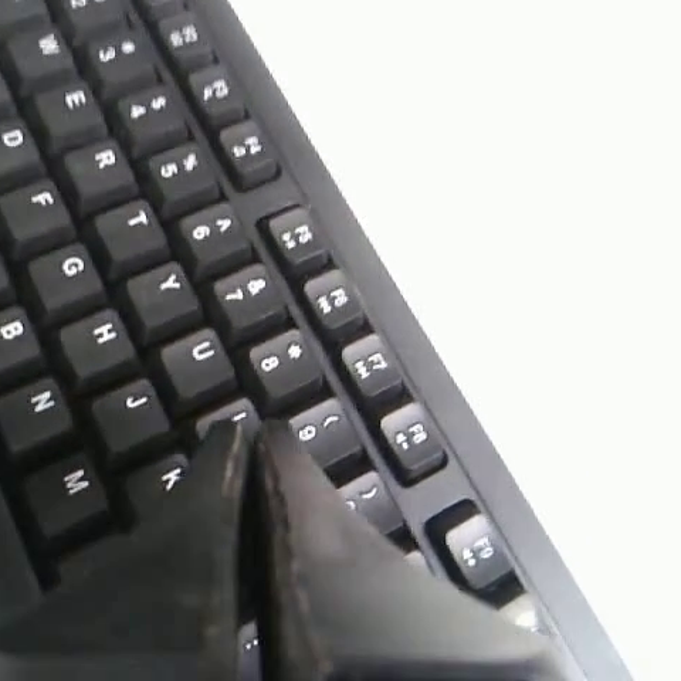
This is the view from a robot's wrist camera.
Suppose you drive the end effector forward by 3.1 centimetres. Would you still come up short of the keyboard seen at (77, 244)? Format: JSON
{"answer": true}

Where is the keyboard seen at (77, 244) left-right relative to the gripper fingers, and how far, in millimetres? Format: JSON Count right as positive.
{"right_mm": -41}

